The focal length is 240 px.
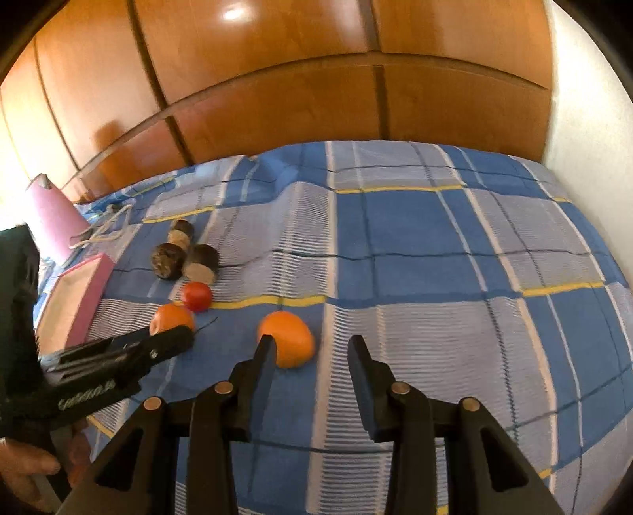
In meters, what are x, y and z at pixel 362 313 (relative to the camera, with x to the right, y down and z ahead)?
(0.038, 0.028, 0.179)

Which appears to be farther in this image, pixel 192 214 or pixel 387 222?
pixel 192 214

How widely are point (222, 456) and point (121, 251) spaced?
0.408 m

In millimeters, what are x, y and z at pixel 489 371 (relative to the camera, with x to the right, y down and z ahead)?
(124, 66, 126)

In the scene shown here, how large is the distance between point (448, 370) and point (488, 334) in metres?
0.046

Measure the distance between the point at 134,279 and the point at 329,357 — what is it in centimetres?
27.4

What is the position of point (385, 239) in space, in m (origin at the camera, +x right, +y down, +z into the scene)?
(0.071, -0.035, 0.223)

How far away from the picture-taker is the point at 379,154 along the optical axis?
31.2 centimetres

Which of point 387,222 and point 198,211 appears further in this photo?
point 198,211

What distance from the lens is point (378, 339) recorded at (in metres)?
0.162

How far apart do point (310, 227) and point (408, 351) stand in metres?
0.145

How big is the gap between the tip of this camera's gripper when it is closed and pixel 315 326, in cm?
4.7

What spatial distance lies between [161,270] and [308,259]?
165 millimetres

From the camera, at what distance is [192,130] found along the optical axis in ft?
1.209

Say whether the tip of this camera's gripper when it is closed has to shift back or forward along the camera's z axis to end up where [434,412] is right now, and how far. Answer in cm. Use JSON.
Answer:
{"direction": "back", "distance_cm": 6.3}

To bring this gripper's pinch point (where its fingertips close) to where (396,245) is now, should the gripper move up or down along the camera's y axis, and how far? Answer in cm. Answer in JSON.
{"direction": "up", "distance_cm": 6.5}

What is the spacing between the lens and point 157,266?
232 millimetres

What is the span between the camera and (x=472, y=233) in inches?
8.16

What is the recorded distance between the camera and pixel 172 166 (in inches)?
16.91

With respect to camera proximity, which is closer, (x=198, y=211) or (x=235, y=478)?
(x=235, y=478)

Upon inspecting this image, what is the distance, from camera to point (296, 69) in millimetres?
286

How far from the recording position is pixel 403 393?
71mm

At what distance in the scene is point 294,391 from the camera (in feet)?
0.482

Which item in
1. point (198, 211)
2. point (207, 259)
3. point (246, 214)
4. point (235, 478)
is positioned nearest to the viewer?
point (235, 478)

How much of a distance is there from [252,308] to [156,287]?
14.5 centimetres

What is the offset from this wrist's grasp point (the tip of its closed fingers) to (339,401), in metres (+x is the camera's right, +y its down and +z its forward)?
(0.016, 0.042, 0.008)

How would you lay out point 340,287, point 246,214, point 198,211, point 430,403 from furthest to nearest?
point 198,211 > point 246,214 > point 340,287 > point 430,403
